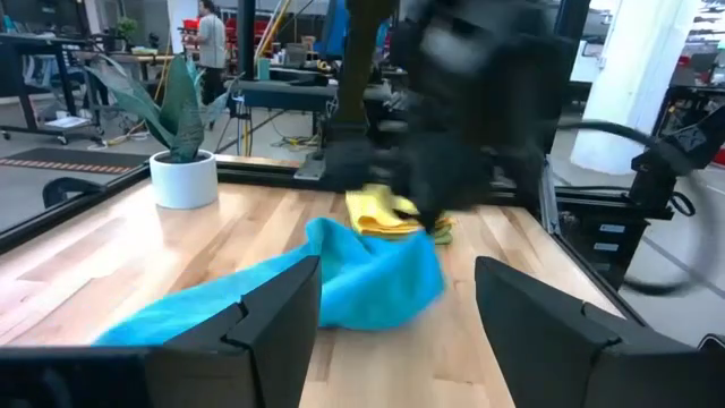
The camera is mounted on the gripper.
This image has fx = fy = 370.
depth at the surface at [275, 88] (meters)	0.98
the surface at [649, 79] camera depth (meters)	3.36
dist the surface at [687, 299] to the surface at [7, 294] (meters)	2.58
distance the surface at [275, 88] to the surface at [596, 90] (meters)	3.60
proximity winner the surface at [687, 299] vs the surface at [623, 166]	surface at [687, 299]
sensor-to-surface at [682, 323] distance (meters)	1.71
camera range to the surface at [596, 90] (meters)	3.49
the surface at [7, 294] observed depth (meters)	0.37
